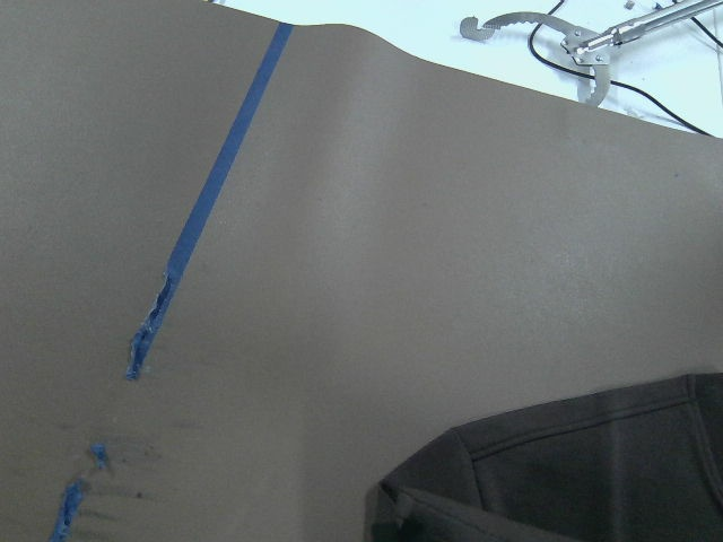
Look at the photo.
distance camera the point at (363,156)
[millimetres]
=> 323 mm
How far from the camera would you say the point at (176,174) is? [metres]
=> 0.30 m
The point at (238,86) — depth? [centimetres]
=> 33 cm
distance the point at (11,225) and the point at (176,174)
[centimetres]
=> 9 cm
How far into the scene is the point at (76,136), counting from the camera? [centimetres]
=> 31 cm
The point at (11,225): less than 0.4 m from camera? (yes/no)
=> Yes
